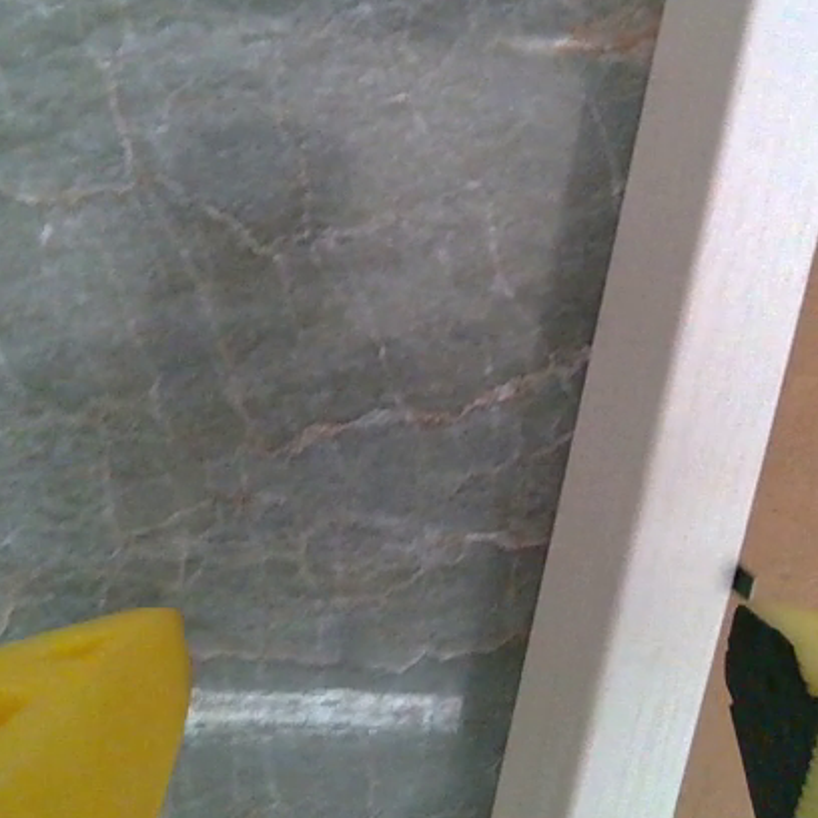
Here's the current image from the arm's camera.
What lateral offset do the fingertips have to make up to be aligned with the bright white strip seen at (321, 710)? No need to be exact.
Answer: Left: 2 centimeters
How far must I push the gripper forward so the fingertips line up with the bright white strip seen at (321, 710)? No need to be exact.
Answer: Approximately 2 centimeters
